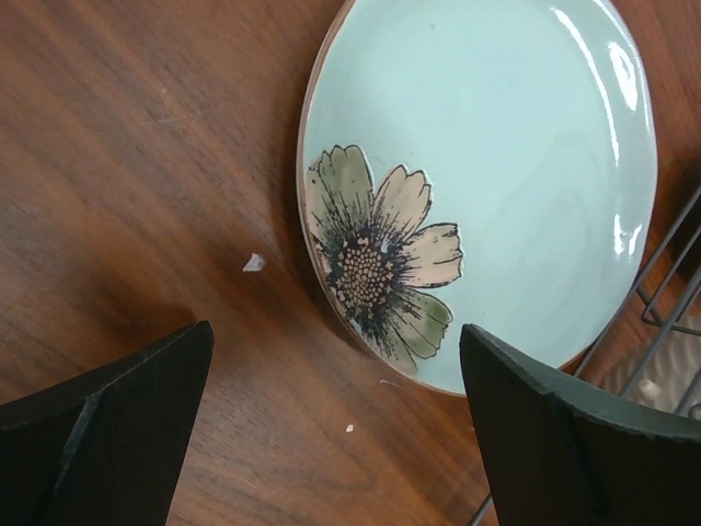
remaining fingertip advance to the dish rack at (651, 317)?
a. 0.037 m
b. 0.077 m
b.
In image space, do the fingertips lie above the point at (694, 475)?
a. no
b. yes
b.
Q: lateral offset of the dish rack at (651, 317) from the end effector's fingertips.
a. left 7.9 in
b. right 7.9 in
b.
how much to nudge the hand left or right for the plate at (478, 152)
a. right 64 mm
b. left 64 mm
a.
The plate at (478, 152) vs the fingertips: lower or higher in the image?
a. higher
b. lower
a.
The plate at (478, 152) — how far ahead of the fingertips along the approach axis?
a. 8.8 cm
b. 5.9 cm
a.
